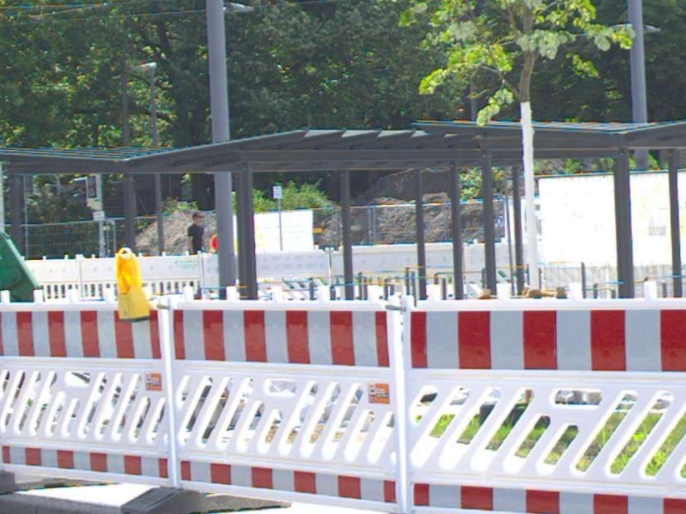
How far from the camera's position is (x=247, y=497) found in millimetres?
14262

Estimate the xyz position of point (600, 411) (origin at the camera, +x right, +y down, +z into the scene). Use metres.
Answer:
(2.05, 1.23, 22.69)

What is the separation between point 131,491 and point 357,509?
1913mm

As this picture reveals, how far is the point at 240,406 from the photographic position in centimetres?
2107

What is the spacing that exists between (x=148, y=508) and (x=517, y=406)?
8428 mm

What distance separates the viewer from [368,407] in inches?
924

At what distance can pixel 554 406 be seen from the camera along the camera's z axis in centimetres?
2273

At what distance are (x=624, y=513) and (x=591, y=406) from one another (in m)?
10.9

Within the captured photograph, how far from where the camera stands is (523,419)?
2167 centimetres

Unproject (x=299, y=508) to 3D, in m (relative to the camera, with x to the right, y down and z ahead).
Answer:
(-0.21, 1.24, 14.24)

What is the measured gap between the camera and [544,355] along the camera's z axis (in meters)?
12.1

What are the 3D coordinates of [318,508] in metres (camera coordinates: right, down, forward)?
(-0.12, 1.24, 14.20)

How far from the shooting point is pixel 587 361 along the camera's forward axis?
11.9 m

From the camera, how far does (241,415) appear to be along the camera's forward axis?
21052mm

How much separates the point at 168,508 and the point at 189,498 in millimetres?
117

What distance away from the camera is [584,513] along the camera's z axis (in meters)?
11.9
